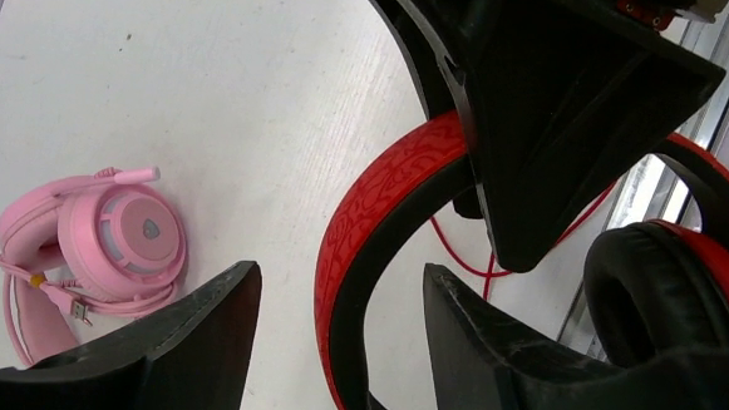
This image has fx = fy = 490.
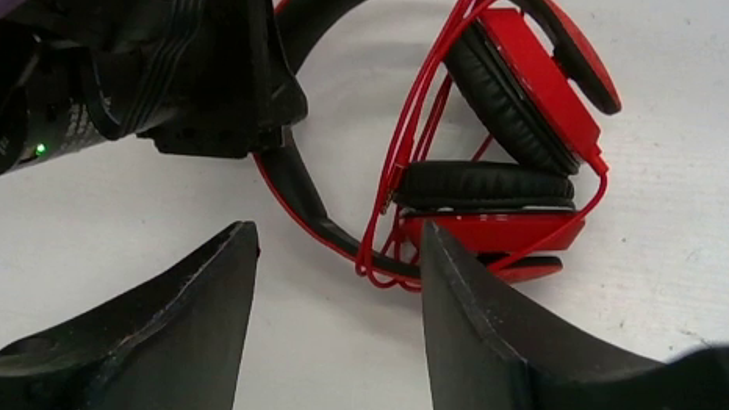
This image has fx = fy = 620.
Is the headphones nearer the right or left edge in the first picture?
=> Left
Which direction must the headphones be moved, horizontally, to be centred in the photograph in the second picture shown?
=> Left
